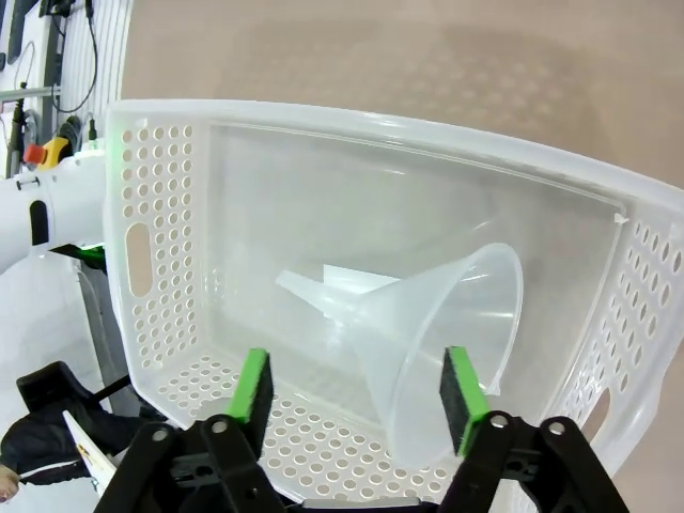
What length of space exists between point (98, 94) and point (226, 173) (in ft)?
1.662

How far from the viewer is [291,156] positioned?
0.225 meters

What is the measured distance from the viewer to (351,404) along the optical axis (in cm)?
26.0

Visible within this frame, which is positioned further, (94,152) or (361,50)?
(94,152)

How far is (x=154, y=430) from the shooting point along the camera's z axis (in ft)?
0.305

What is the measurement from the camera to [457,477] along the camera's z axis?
75mm

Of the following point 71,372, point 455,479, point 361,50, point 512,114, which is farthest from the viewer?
point 71,372

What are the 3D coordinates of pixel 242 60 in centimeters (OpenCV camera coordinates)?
(-6.6, -13.0, 22.3)

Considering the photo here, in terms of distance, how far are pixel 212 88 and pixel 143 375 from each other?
217 millimetres

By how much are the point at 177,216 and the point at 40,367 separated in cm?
271.3

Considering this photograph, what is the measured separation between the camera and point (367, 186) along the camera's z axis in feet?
0.683

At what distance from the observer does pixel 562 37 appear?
0.137 m

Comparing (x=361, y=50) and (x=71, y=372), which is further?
(x=71, y=372)

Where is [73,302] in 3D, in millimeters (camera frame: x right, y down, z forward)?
(-1841, 287, 2181)

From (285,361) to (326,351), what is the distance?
4.0 cm

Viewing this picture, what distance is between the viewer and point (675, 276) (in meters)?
0.091

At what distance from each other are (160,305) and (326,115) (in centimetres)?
20.3

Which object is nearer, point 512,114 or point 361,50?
point 512,114

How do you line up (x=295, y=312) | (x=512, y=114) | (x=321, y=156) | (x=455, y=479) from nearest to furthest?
(x=455, y=479)
(x=512, y=114)
(x=321, y=156)
(x=295, y=312)

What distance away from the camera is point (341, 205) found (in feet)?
0.719

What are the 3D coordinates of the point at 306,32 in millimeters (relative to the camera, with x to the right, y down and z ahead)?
(-22, -132, 197)

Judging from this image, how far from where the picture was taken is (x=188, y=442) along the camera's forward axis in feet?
0.305

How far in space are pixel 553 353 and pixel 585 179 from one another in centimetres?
12.1
